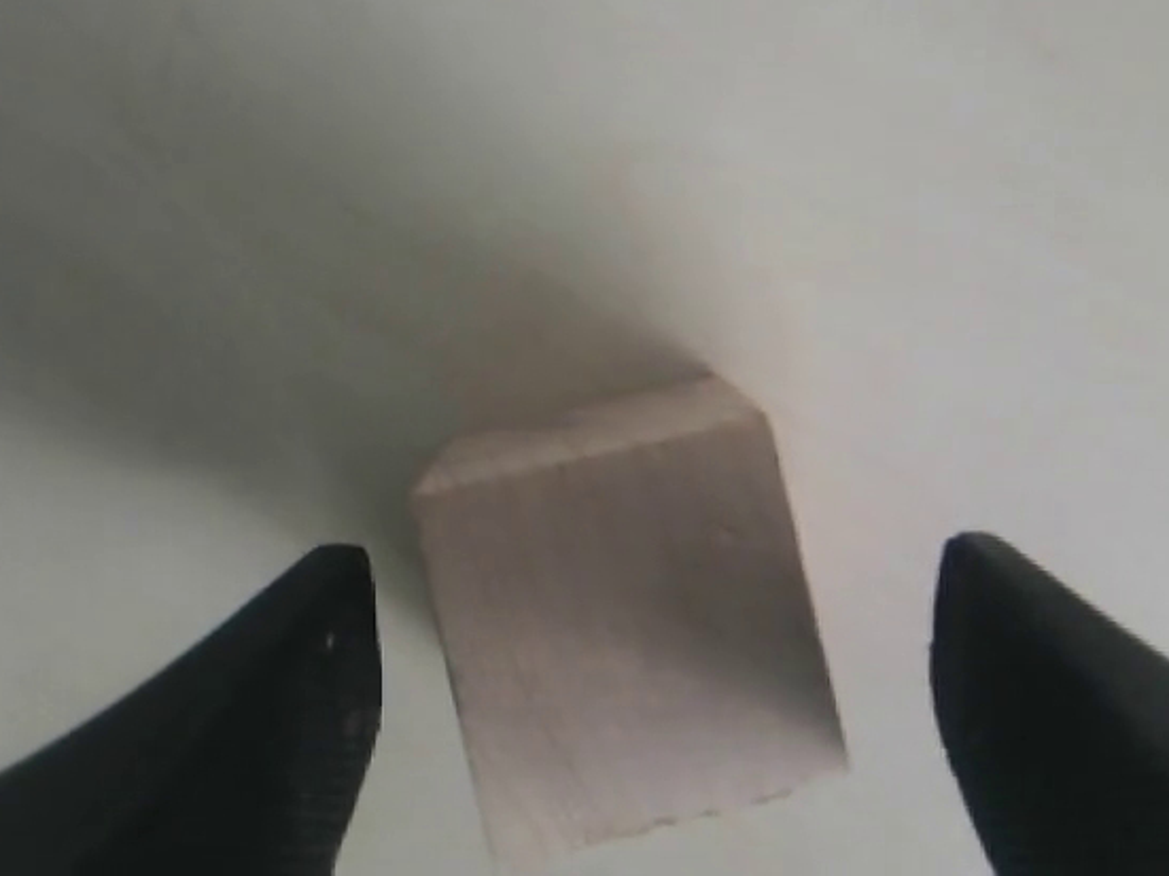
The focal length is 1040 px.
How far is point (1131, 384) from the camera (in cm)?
15.1
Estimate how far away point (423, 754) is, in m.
0.15
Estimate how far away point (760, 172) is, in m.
0.15
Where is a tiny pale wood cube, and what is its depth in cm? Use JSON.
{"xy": [616, 567], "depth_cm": 10.8}
